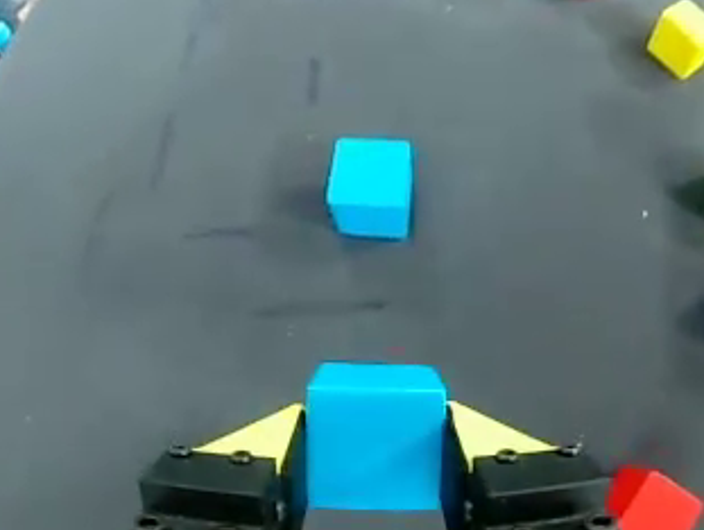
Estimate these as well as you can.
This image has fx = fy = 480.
The estimated depth of the small light-blue hard cube located at column 374, row 420 from the camera is 0.098 metres.
Of the two, point column 392, row 87 and point column 28, row 91, the one nearest the camera is point column 392, row 87.
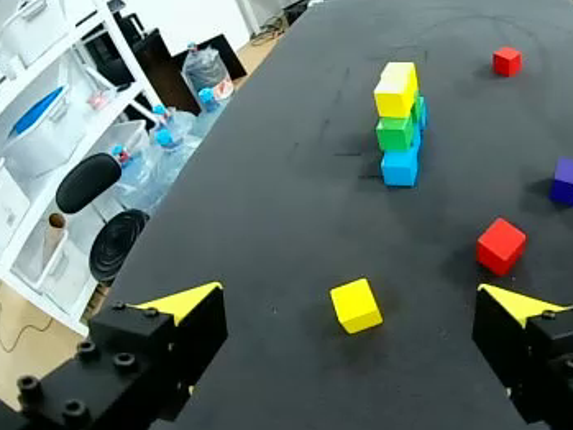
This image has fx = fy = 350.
The estimated depth of the purple cube located at column 570, row 181 from the camera is 0.229 metres.
Of the two, point column 204, row 268 and the loose yellow cube located at column 357, row 306, the one nearest the camera is the loose yellow cube located at column 357, row 306.
